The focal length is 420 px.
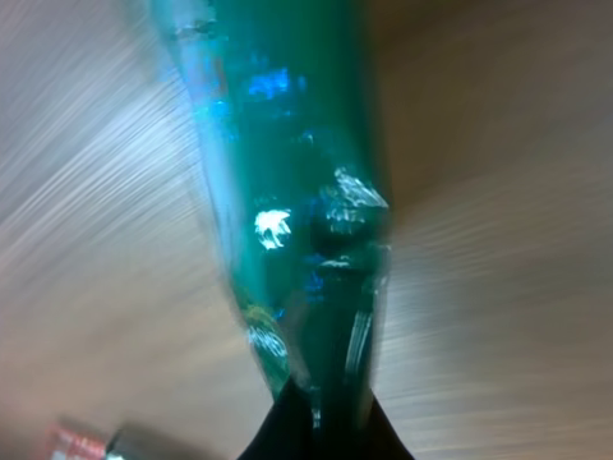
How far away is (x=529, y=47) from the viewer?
14.1 cm

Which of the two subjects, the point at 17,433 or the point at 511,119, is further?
the point at 17,433

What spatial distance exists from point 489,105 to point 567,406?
0.173 metres

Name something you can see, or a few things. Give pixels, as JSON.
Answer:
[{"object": "green bag", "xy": [286, 192]}]

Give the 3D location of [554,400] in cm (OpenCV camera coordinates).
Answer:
(13.5, 9.3, 21.7)

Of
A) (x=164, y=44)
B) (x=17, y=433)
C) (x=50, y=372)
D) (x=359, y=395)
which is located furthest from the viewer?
(x=17, y=433)

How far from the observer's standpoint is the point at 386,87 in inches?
6.38

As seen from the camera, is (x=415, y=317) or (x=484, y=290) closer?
(x=484, y=290)

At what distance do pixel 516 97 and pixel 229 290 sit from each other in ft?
0.582

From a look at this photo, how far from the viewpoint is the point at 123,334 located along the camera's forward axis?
29.9 cm

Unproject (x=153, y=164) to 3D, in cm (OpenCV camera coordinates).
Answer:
(-7.8, -3.4, 21.5)

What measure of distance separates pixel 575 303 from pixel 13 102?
0.976ft

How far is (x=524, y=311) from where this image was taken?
0.195 metres

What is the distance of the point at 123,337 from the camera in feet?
0.990

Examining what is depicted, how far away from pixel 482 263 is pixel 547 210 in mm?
37

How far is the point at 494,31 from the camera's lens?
0.464 ft

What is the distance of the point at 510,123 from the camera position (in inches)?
6.10

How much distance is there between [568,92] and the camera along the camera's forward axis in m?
0.144
